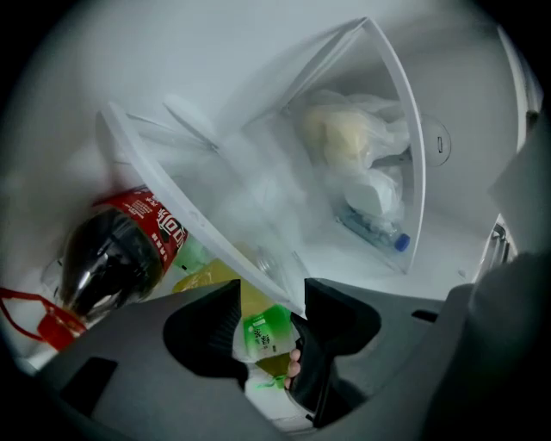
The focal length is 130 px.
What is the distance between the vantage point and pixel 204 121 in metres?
0.131

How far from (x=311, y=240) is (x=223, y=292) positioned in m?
0.410

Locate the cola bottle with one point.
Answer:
[120, 254]

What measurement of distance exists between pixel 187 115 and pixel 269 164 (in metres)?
0.246

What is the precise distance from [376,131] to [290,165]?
8.66 inches

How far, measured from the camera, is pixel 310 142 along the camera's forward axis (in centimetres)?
29.3

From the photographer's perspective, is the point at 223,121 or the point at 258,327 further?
the point at 258,327

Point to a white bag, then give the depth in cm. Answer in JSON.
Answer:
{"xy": [353, 145], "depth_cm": 18.9}

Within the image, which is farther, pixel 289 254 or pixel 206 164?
pixel 289 254

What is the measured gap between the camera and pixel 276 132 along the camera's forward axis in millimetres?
298

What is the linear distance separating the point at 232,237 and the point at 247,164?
209mm

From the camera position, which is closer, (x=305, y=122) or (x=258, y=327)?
(x=258, y=327)

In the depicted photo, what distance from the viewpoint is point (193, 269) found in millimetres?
199

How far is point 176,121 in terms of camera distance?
0.090 m

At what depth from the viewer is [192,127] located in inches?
4.81

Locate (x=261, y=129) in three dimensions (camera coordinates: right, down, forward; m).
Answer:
(-0.036, -0.224, 0.287)

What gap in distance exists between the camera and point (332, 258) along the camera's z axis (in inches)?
14.04

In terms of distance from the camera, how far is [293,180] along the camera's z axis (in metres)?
0.359

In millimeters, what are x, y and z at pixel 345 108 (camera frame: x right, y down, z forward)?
(123, -195, 172)
